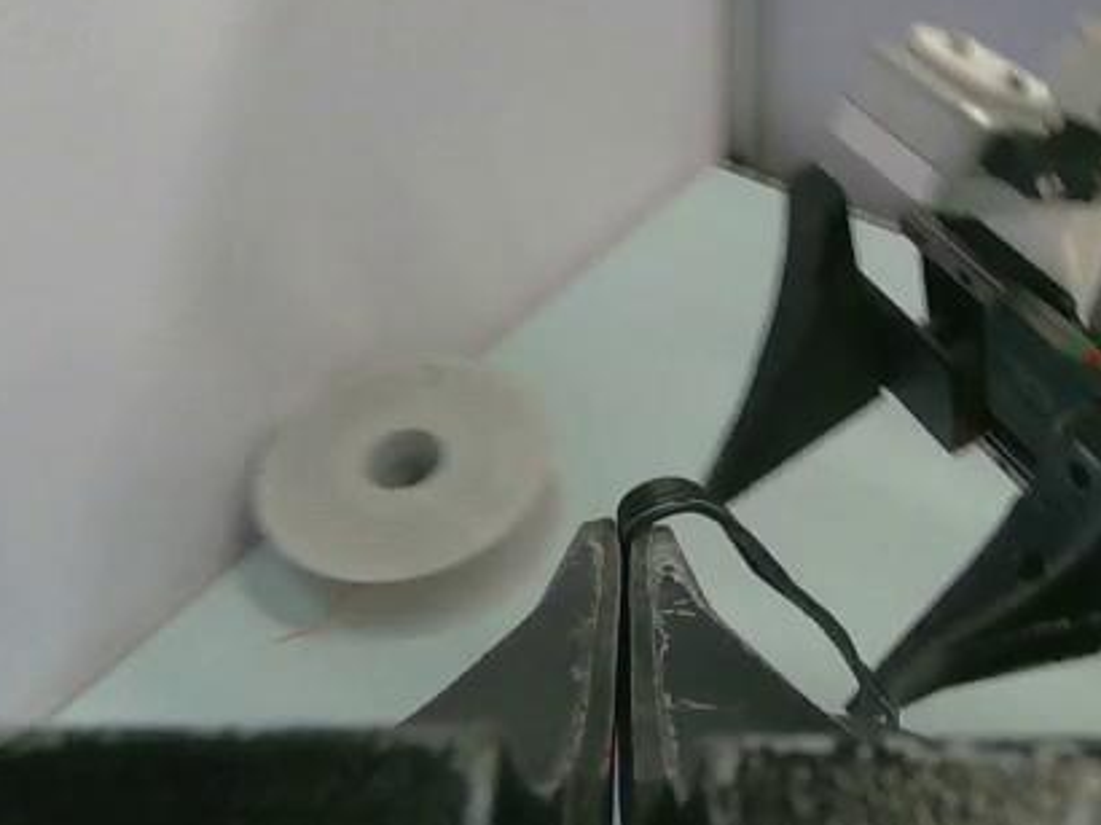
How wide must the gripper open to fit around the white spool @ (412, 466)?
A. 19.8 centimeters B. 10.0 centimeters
A.

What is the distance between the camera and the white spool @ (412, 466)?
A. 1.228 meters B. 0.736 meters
B.

